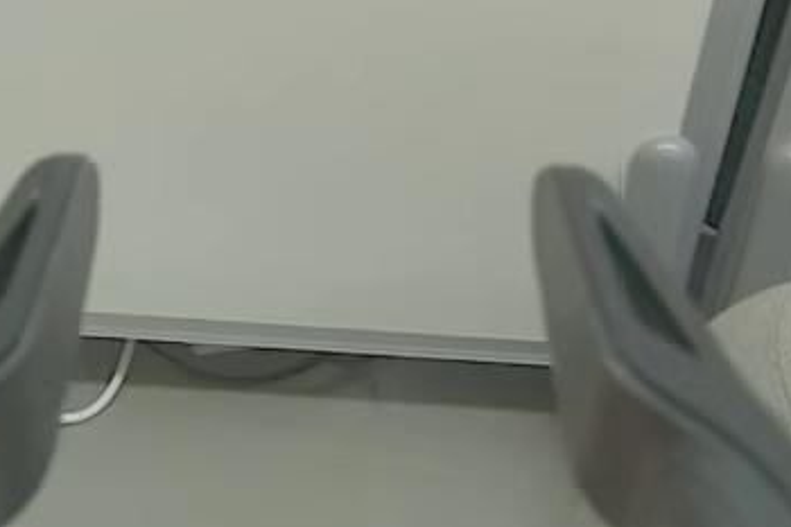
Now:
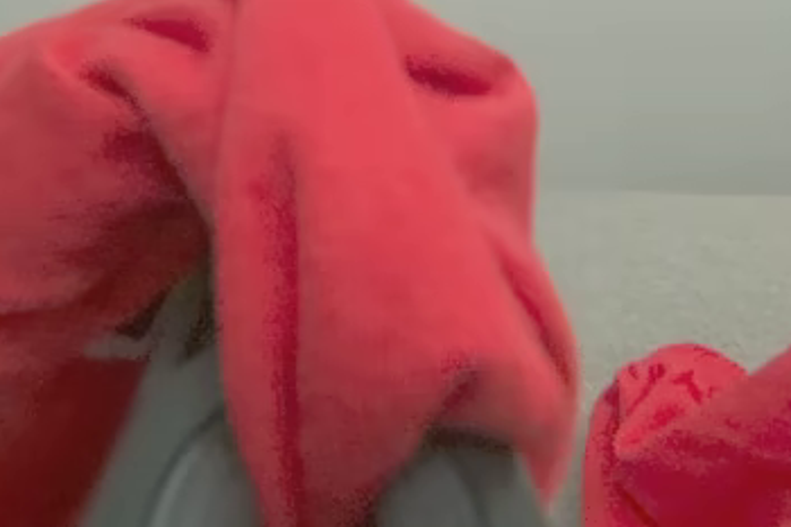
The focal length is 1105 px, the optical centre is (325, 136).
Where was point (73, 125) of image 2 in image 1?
moved
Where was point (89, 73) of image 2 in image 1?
moved
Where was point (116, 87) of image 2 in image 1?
moved
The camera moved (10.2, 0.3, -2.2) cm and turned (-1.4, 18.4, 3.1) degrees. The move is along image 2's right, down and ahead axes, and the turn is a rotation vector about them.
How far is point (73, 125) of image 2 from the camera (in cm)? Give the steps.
Match in image 1: it moved, so can't triangulate
Estimated depth ≈ 8.4 cm
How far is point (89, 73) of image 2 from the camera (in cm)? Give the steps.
Match in image 1: it moved, so can't triangulate
Estimated depth ≈ 8.6 cm
